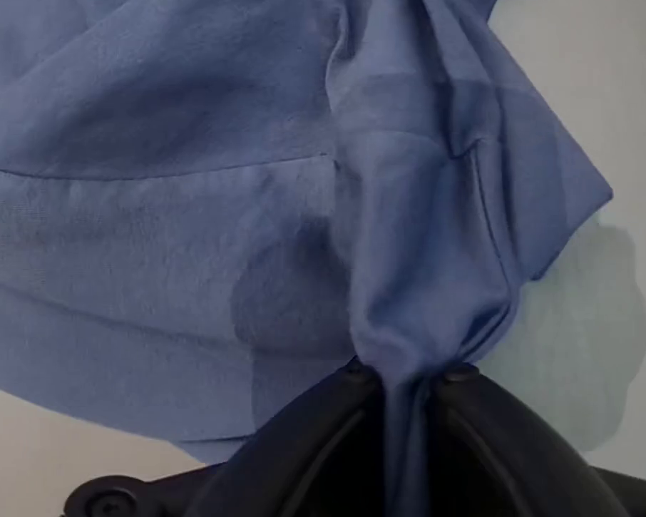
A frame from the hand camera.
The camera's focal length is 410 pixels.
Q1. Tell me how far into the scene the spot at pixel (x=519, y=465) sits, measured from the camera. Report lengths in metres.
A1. About 0.061 m

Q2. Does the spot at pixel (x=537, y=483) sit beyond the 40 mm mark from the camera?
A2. Yes

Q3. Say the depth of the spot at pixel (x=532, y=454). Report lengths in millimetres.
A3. About 62 mm

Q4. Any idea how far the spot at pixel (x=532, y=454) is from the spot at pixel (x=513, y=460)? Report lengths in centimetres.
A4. About 0.4 cm

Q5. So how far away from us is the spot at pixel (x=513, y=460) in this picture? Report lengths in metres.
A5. About 0.062 m

